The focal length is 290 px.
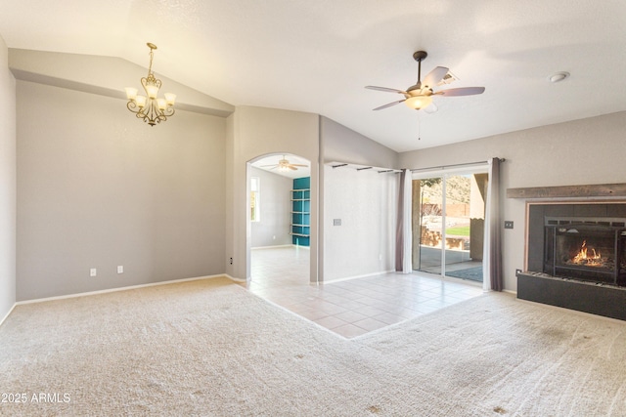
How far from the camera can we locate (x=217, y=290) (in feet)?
17.3

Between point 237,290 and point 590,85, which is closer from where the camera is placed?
point 590,85

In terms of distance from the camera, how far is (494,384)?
251 cm

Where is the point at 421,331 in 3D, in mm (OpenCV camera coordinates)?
(1311, 1494, 3570)

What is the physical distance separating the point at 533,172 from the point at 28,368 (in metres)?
7.17

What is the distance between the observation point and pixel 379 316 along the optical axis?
13.4ft

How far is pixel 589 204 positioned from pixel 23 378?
7126 millimetres

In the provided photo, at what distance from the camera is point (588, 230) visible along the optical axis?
4508 mm

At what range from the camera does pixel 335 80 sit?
14.6 ft

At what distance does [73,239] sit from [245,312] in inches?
126

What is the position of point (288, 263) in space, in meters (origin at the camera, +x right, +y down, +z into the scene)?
(-0.69, 1.52, 8.18)

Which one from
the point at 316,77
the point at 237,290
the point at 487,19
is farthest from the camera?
the point at 237,290

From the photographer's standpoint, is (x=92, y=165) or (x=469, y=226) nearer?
(x=92, y=165)

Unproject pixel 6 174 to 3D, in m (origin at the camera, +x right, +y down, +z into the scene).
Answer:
(-4.11, -0.46, 3.94)

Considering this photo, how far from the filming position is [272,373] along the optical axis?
264 cm

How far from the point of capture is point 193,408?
217 centimetres

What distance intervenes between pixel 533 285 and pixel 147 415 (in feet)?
17.8

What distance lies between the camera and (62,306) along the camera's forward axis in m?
4.39

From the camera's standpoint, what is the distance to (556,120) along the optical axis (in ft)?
15.7

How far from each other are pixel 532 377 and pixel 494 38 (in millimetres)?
3357

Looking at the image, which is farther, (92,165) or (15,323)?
(92,165)

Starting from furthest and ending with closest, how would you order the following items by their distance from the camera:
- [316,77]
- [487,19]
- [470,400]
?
[316,77] > [487,19] > [470,400]

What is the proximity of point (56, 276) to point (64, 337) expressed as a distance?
194cm
